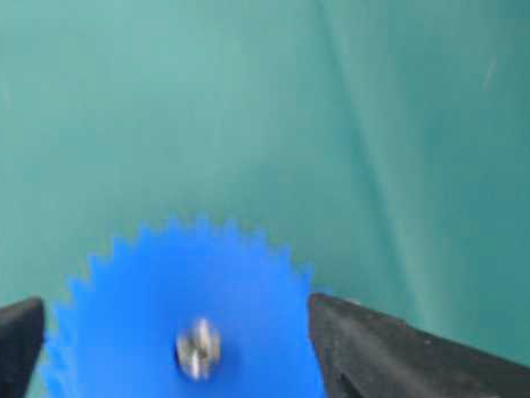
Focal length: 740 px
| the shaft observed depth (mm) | 197 |
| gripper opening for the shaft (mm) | 12 |
